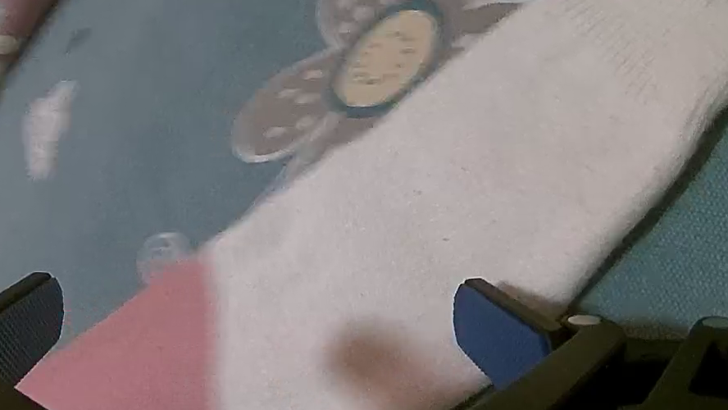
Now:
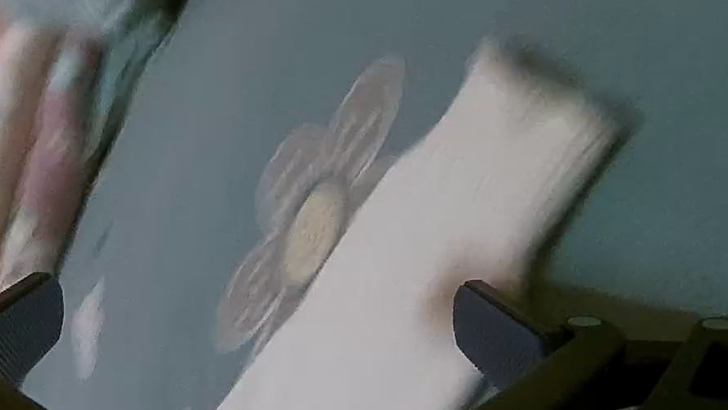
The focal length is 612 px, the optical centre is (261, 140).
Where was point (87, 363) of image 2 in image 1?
[40, 167]
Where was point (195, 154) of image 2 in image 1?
out of view
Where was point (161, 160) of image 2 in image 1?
out of view
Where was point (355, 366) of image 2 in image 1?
[451, 203]
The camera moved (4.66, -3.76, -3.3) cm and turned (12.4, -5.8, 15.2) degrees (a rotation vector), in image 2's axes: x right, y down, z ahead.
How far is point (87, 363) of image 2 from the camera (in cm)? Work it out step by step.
In image 1: (40, 167)
Lens distortion: too large to triangulate
Estimated depth: about 50.4 cm
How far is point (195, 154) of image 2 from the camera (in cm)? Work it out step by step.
In image 1: out of view, so can't triangulate
Estimated depth: about 45.1 cm
